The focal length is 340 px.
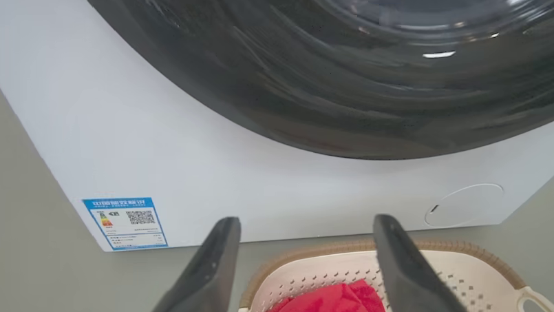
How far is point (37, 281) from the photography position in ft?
1.440

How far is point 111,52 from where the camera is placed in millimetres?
263

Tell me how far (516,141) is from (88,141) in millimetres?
465

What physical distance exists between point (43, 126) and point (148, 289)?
9.40 inches

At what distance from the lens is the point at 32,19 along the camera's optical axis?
243 millimetres

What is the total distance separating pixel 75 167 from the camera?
34.2 centimetres

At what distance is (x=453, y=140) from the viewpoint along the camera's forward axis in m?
0.341

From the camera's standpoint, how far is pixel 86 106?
0.966 feet

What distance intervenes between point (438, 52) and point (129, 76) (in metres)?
0.260

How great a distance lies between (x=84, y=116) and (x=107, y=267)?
0.248 metres

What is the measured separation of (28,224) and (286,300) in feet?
1.282

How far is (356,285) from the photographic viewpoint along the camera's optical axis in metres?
0.366

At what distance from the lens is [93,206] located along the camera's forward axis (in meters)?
0.384

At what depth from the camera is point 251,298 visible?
0.298 m

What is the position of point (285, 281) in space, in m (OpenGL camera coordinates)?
(0.008, -0.134, -0.350)

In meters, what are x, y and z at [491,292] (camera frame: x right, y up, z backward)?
(0.260, -0.165, -0.369)

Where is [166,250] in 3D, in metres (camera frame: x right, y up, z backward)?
(-0.157, -0.134, -0.483)

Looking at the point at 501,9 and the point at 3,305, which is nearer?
the point at 501,9

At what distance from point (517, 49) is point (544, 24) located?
0.028 m
